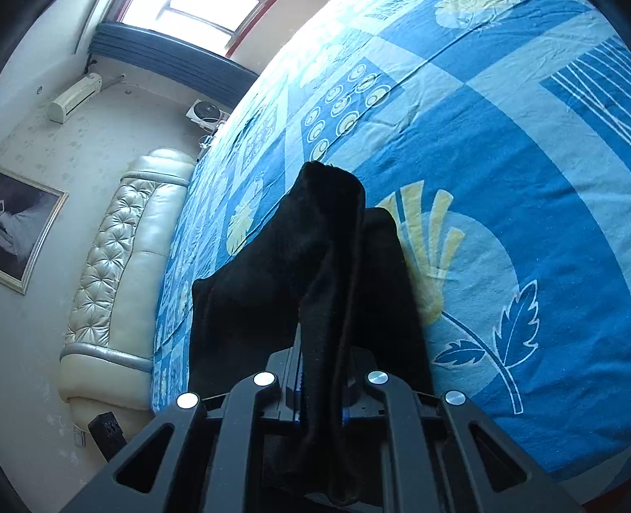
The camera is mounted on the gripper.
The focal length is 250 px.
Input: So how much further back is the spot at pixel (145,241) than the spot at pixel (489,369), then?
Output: About 120.0 cm
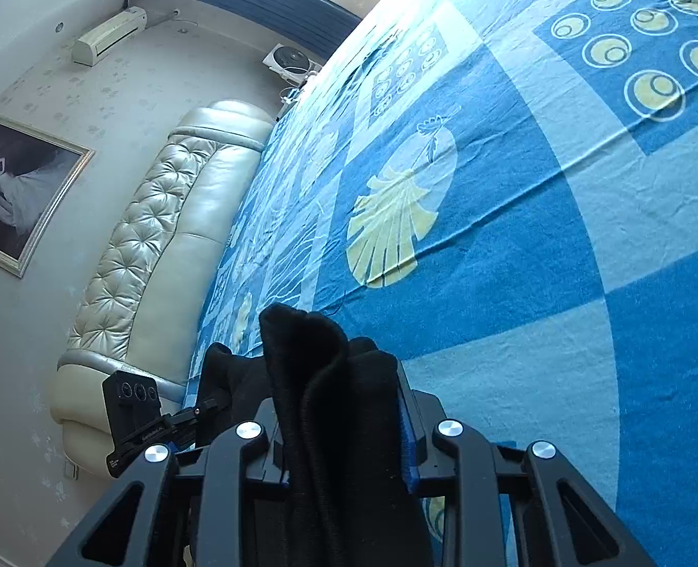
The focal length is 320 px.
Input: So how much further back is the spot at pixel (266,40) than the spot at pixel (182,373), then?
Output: About 109.9 cm
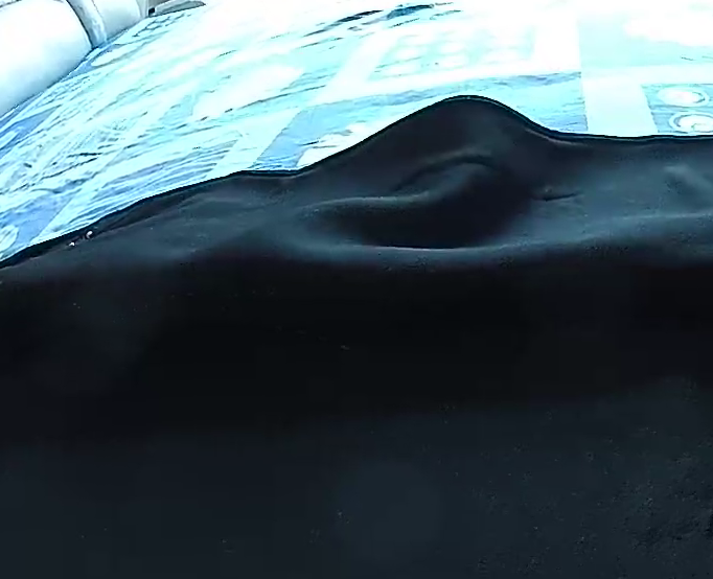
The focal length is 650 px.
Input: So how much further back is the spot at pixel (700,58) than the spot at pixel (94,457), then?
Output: About 21.4 cm
